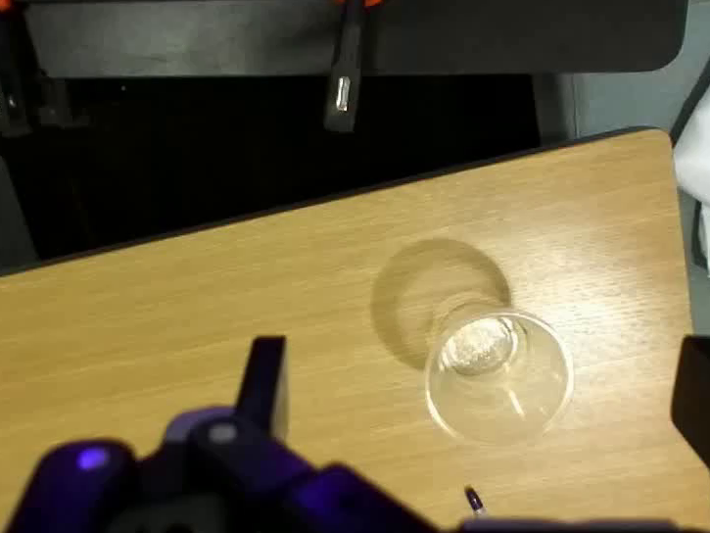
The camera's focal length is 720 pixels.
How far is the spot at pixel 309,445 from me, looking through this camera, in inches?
21.6 inches.
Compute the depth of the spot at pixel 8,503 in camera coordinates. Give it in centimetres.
55.3 centimetres.
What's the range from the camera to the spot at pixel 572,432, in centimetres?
55.5 centimetres.
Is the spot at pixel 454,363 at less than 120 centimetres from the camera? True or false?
True.
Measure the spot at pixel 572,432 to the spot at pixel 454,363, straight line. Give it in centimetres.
11.0 centimetres.
